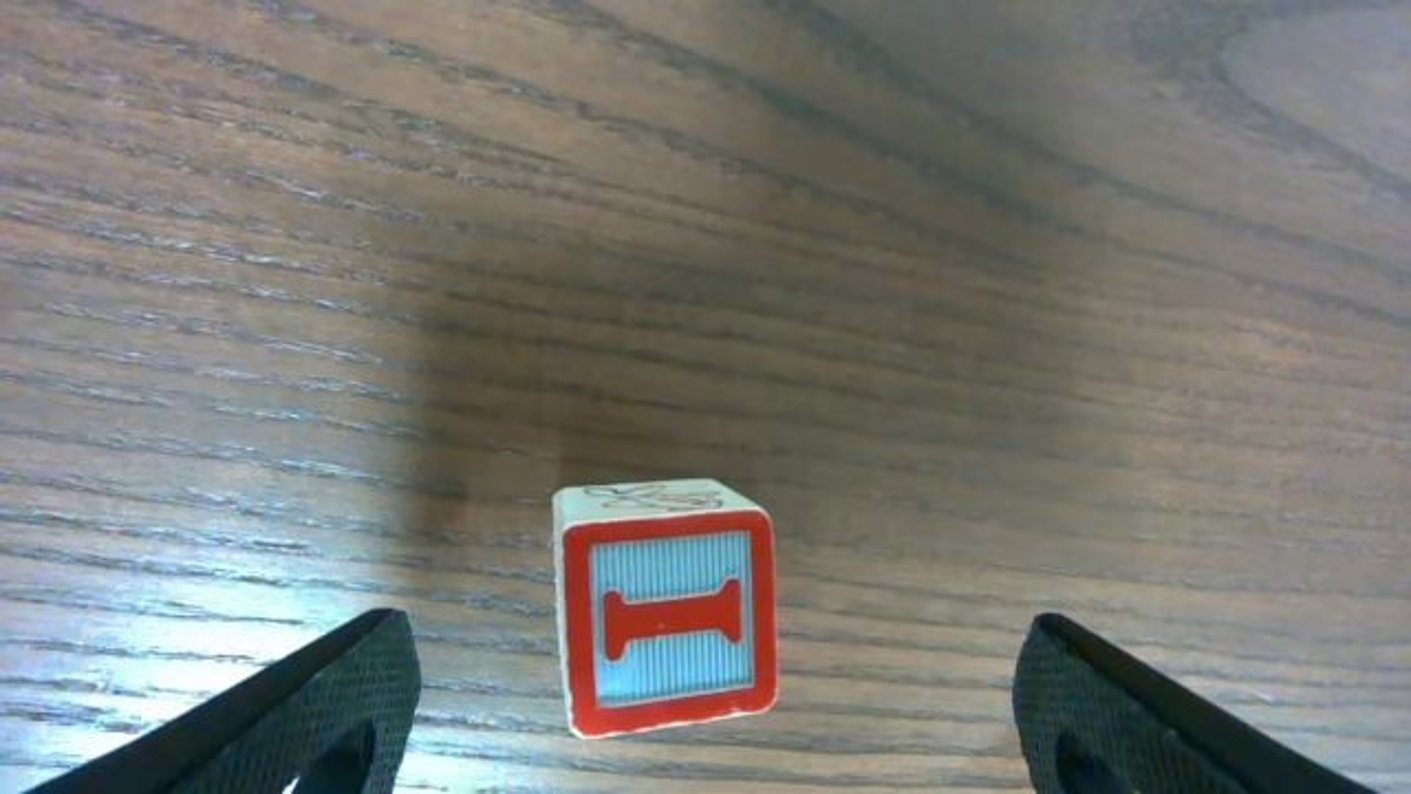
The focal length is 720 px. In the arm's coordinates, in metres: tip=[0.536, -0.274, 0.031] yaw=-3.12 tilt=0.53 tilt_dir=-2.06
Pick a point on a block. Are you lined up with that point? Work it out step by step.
Block: at (664, 543)
Going straight down, the gripper lands at: (697, 642)
Error right in the picture: about -0.005 m
Error up in the picture: about 0.014 m
Picture right, in the arm's axes = (cos(yaw), sin(yaw)) = (cos(-3.12), sin(-3.12)) = (-1.000, -0.022)
Picture up, in the arm's axes = (-sin(yaw), cos(yaw)) = (0.022, -1.000)
Move = error right * picture right + error up * picture up = -0.005 * (-1.000, -0.022) + 0.014 * (0.022, -1.000) = (0.005, -0.014) m
Goal = tip + move = (0.536, -0.274) + (0.005, -0.014) = (0.541, -0.288) m
Length of the move = sqrt(0.005^2 + (-0.014)^2) = 0.015 m
Lined up (within 0.02 m)? 0.015 < 0.02, so yes
